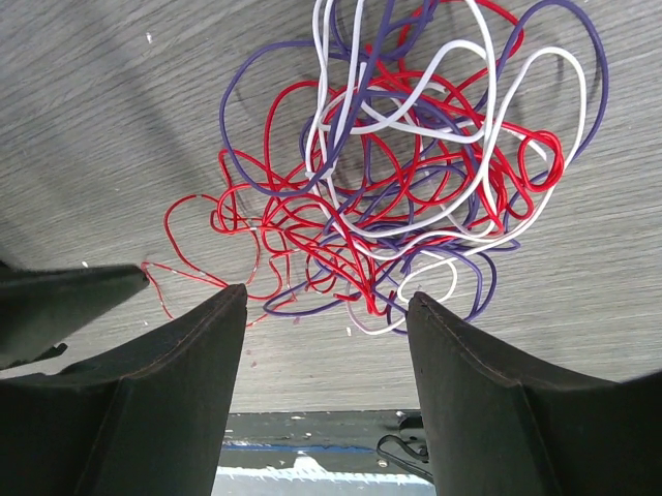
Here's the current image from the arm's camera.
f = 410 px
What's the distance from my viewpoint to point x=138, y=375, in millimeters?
69 millimeters
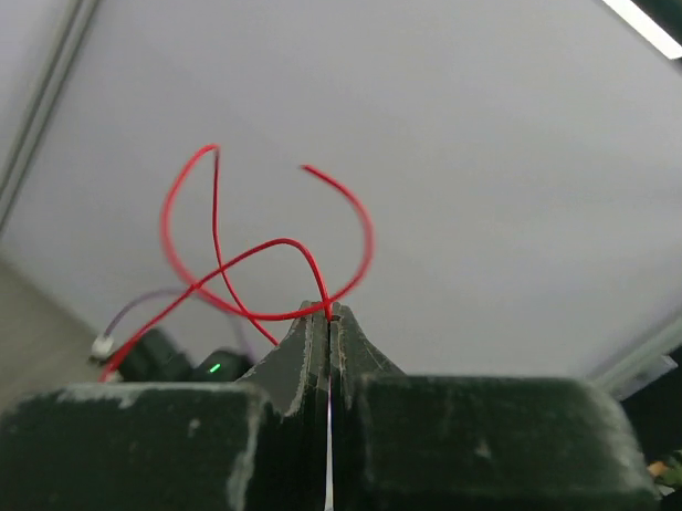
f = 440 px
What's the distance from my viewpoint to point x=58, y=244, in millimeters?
841 millimeters
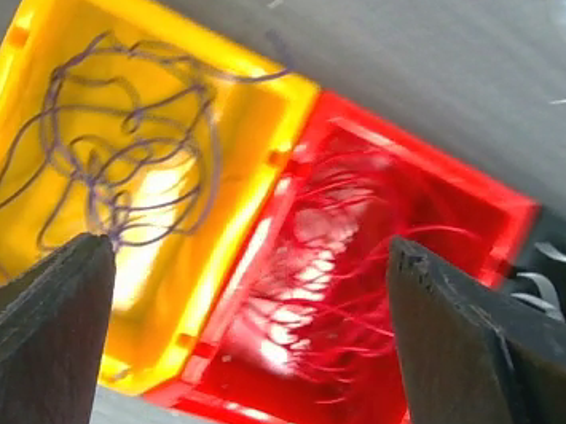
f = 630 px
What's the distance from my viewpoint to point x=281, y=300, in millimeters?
355 millimeters
